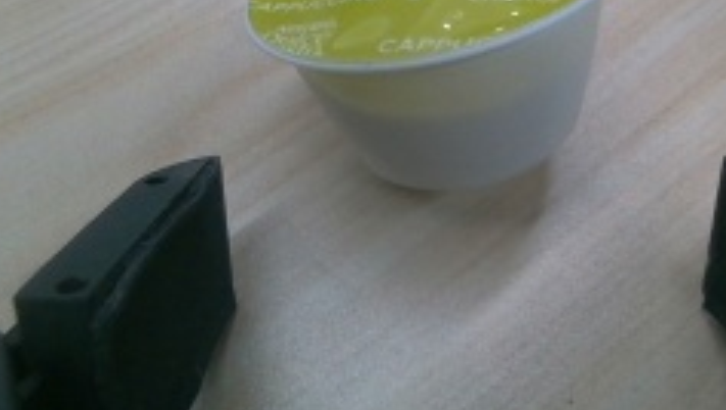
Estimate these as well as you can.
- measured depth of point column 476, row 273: 0.11 meters
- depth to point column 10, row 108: 0.13 meters
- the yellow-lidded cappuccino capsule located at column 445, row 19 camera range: 0.08 meters
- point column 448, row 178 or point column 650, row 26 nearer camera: point column 448, row 178
